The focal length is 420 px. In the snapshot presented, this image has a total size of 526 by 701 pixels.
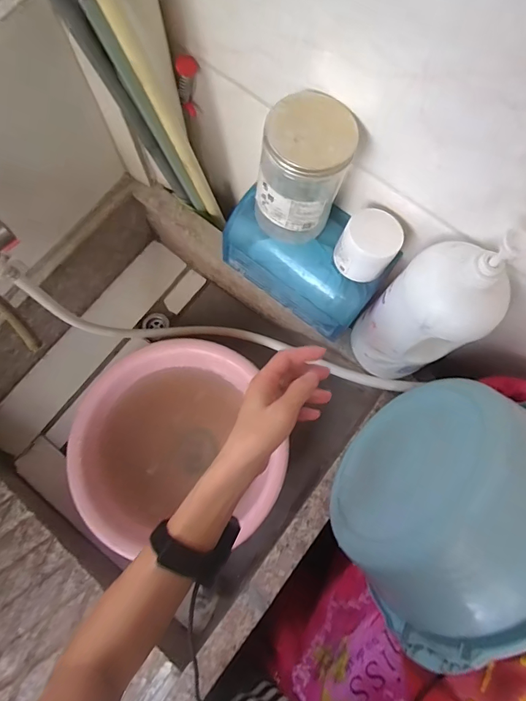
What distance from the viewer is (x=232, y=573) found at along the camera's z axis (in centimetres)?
73.3

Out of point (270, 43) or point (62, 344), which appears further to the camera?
point (62, 344)

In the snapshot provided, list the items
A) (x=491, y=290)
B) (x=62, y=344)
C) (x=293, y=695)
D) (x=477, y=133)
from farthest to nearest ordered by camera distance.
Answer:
(x=62, y=344), (x=293, y=695), (x=491, y=290), (x=477, y=133)

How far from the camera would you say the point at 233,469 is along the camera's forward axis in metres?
0.367

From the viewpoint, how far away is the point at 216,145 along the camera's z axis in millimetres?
662

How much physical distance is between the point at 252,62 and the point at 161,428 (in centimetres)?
54.6

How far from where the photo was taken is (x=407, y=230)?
1.746 feet

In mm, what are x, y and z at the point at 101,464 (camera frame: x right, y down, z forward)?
(-263, 186, 687)

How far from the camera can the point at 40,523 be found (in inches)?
25.59

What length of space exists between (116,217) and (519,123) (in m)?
0.637

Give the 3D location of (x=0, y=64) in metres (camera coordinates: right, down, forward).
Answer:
(-0.273, -0.298, 0.439)

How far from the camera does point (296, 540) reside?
0.590m

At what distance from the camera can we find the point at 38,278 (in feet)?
2.188

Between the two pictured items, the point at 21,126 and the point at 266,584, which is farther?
the point at 266,584

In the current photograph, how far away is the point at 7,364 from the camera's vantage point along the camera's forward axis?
2.387ft

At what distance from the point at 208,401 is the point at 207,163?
0.406m

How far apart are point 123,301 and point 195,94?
0.436 metres

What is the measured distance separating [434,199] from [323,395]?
9.94 inches

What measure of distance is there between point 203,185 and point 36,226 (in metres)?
0.252

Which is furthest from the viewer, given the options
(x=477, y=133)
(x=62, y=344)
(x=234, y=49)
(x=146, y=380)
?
(x=62, y=344)

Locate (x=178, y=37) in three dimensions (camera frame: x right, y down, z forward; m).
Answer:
(-0.101, -0.374, 0.503)

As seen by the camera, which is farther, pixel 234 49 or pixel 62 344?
pixel 62 344

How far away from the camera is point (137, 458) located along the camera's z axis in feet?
2.319
